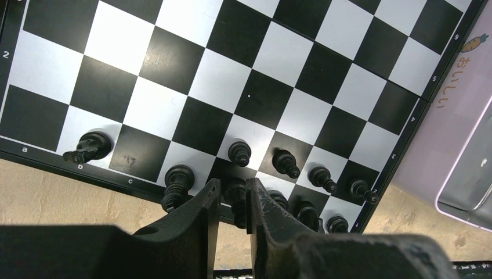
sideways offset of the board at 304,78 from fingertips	right: 4 cm
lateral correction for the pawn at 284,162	right
